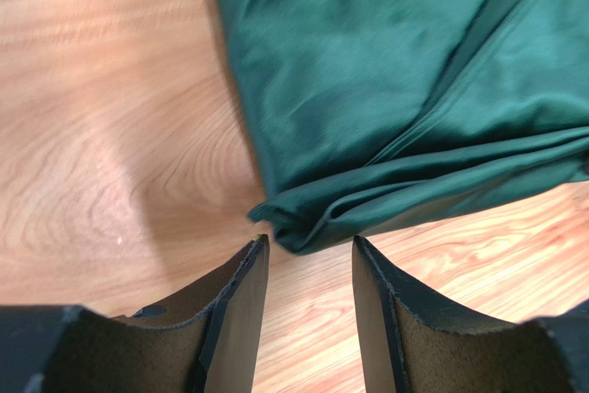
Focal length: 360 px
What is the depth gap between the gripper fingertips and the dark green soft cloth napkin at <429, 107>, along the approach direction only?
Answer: 7.0 cm
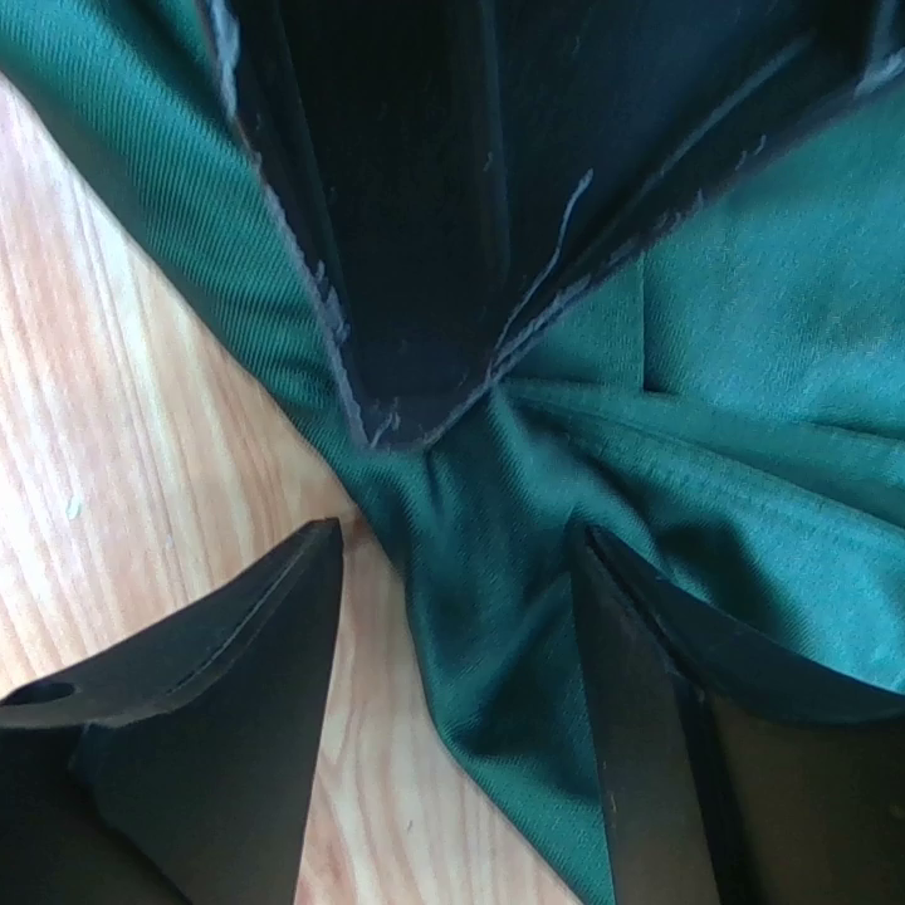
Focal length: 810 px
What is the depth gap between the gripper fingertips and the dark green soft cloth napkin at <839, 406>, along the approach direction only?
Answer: 3.6 cm
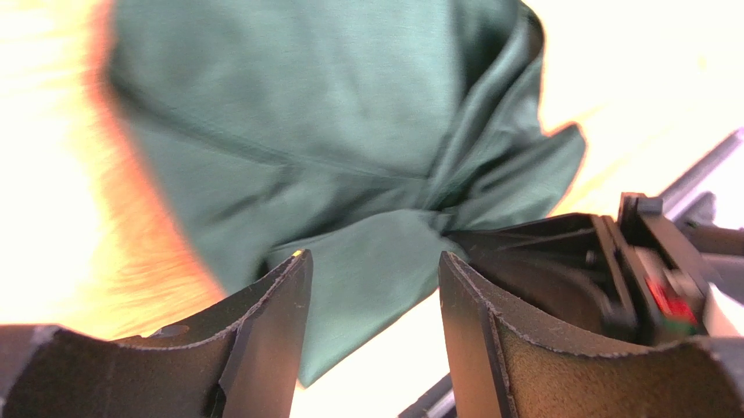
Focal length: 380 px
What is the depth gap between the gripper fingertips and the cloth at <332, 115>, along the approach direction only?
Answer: 7.4 cm
